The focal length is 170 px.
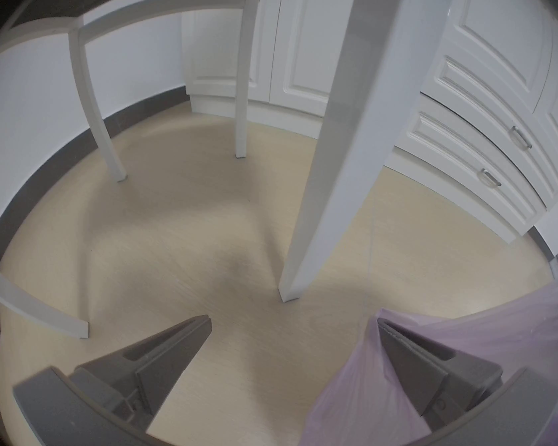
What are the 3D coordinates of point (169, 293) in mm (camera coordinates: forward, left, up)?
(205, 154, -95)

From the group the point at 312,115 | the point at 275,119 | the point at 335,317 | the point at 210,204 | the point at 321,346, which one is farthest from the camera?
the point at 275,119

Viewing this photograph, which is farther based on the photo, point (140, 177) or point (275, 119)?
point (275, 119)

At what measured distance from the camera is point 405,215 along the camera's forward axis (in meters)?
0.37

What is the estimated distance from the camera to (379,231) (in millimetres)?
323

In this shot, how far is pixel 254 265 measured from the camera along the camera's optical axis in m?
0.25

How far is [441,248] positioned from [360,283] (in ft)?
0.91

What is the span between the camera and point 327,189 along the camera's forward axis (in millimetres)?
79

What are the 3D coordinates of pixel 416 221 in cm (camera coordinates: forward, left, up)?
(36.1, -34.7, 0.8)

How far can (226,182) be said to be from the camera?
0.36 meters

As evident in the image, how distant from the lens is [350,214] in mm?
91

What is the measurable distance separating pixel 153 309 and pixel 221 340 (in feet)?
0.34

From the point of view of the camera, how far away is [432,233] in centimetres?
34.3

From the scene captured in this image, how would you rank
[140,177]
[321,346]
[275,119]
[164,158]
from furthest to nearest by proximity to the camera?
[275,119], [164,158], [140,177], [321,346]

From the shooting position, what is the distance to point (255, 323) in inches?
7.71

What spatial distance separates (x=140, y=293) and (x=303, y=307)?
0.23 m

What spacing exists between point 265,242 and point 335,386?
22.8 cm

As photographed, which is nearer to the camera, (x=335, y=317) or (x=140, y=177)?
(x=335, y=317)

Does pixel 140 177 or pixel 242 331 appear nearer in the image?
pixel 242 331

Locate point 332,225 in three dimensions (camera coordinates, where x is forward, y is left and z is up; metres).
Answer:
(0.096, -0.031, -0.001)

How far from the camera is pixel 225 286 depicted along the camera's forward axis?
0.731ft

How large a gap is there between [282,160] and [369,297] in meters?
0.38
